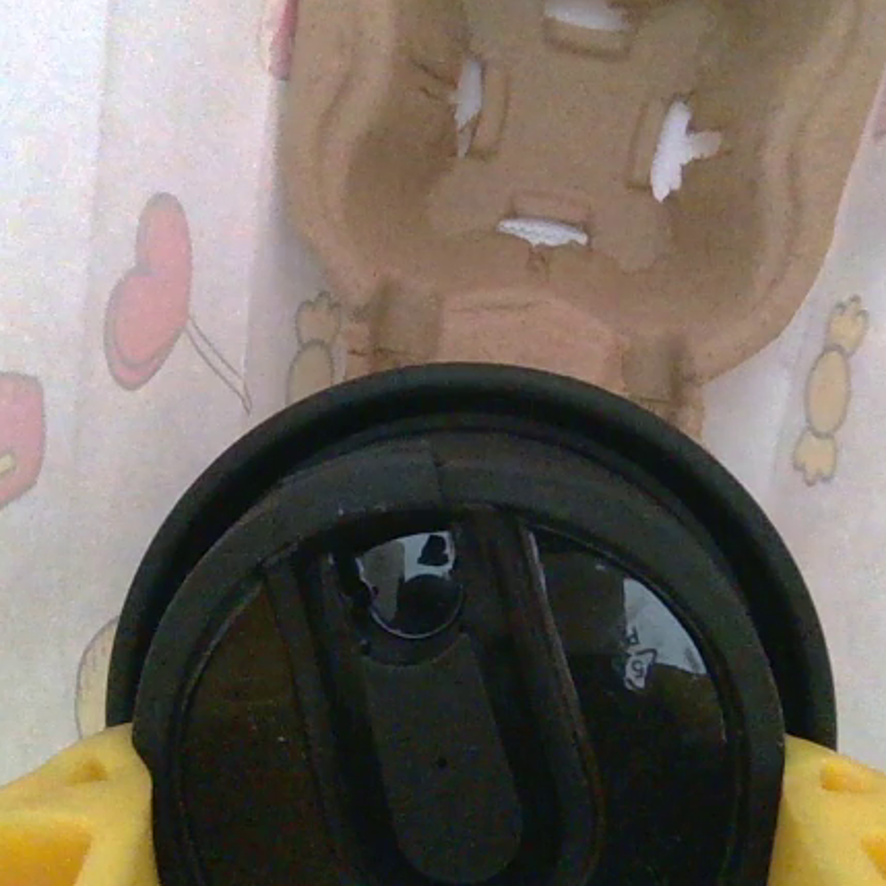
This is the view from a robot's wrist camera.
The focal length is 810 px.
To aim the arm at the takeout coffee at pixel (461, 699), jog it 2 millimeters to the left and 21 millimeters up.
